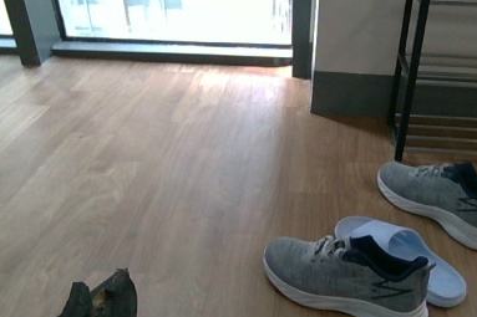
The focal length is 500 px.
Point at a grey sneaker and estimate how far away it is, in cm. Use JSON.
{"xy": [348, 275], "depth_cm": 69.7}
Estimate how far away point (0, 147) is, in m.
1.132
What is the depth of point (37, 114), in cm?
127.9
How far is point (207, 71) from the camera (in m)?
1.568
